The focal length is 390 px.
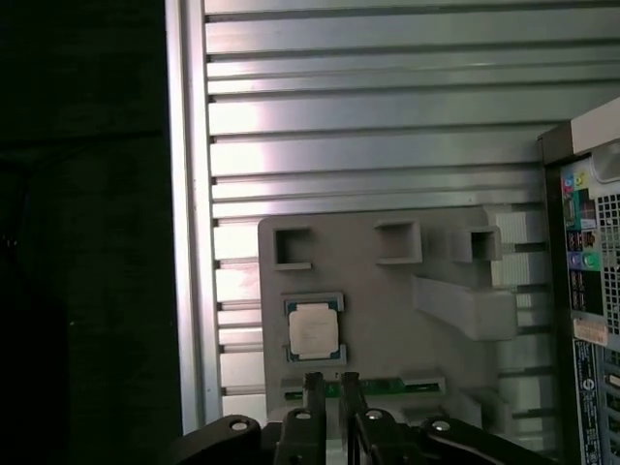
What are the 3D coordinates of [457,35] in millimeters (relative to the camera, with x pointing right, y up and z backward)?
(145, 198, -372)

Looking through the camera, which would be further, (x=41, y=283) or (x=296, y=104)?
(x=41, y=283)

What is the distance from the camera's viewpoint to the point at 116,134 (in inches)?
47.01

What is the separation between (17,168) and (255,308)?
109.5 cm

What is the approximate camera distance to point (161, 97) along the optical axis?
120.3cm

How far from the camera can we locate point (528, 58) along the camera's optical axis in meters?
0.372

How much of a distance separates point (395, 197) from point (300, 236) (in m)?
0.099

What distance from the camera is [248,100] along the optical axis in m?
0.370

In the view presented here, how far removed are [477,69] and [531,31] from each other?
6.6cm

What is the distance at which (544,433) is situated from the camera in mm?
363

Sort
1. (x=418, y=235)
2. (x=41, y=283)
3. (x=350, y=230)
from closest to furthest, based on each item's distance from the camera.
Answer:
(x=418, y=235), (x=350, y=230), (x=41, y=283)

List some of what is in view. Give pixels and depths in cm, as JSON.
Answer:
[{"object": "green circuit strip", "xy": [397, 388], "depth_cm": 33.5}, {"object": "chip", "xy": [312, 330], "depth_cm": 34.0}]

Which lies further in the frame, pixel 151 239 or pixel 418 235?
pixel 151 239

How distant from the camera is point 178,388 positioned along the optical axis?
1.176 meters

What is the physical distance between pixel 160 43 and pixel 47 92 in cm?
39.0

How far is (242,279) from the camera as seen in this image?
364 millimetres

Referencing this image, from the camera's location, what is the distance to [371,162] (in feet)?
1.208

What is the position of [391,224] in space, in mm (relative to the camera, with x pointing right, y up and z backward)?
(71, 12, -327)
